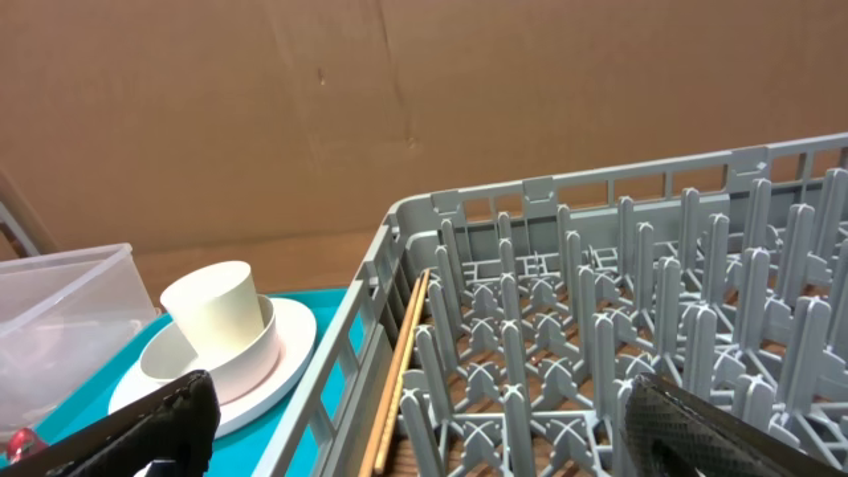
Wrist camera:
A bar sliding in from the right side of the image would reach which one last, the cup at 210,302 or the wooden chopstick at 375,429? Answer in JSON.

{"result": "the cup"}

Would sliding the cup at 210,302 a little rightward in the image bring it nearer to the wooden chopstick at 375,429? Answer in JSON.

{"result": "yes"}

